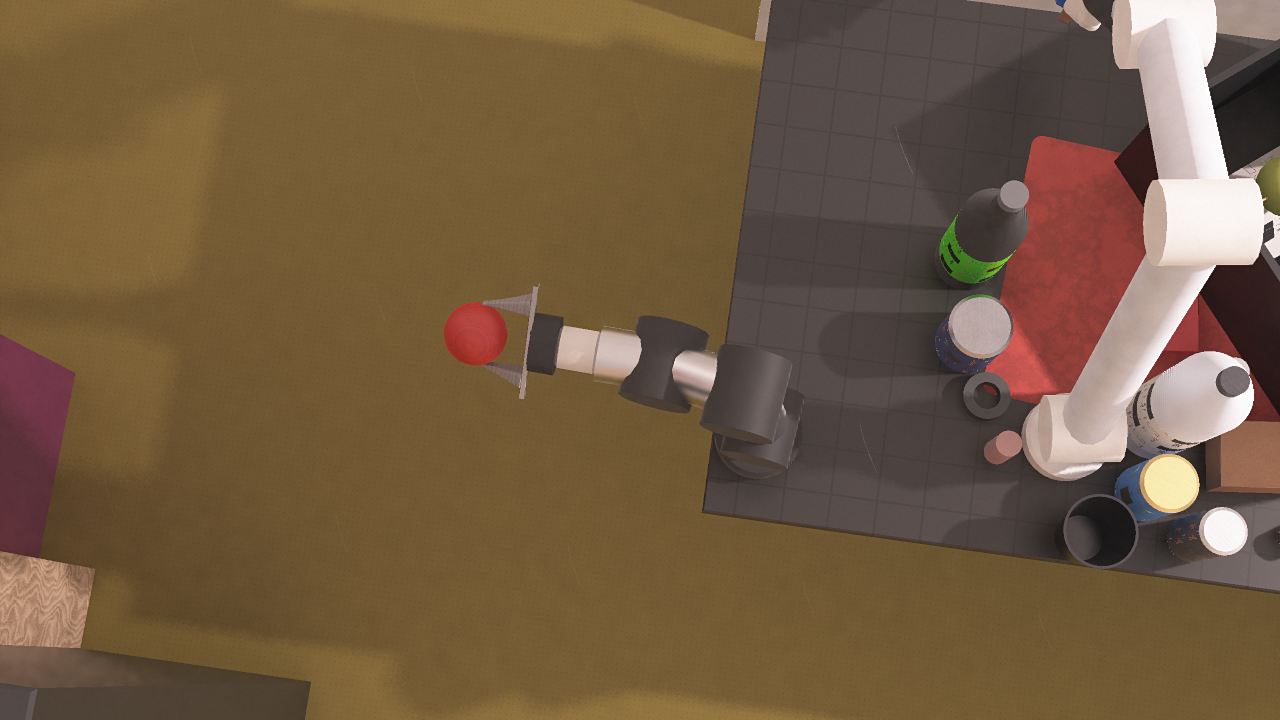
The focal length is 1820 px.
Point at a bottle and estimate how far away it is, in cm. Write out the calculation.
Pixel: (1188, 405)
Endpoints: (1169, 368), (1201, 442)
Size in the image = sqrt((1201 - 1169)^2 + (442 - 368)^2) = 81 px
Real size ≈ 8.8 cm
Depth = focal length * real size / size in the image = 1820 * 8.8 / 81 = 197.7 cm
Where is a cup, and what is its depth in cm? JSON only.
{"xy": [1097, 532], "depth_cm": 212.3}
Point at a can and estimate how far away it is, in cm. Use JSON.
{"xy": [1207, 535], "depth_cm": 199.1}
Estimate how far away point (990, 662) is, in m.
2.70
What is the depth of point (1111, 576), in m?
2.72
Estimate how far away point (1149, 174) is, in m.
2.12
